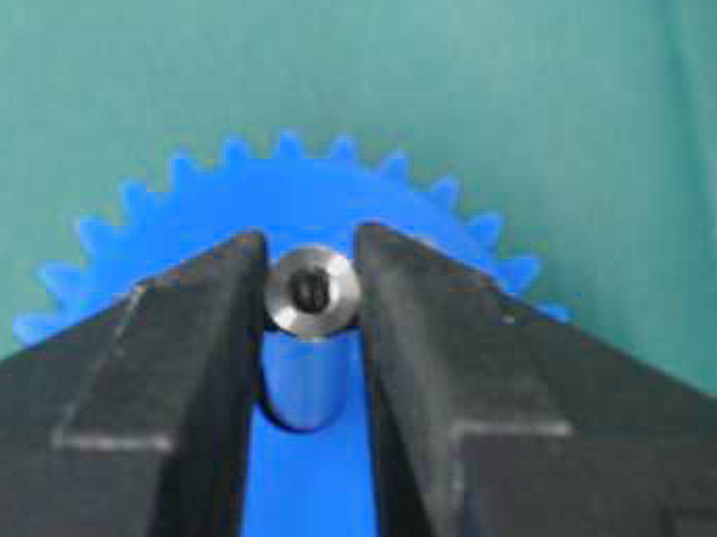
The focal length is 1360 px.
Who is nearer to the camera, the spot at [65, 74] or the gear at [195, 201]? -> gear at [195, 201]
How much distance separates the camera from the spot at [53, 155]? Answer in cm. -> 24.0
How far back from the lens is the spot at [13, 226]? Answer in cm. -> 23.7
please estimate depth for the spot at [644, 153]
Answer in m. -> 0.250
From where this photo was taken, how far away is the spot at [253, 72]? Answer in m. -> 0.245
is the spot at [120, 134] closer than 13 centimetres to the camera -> no
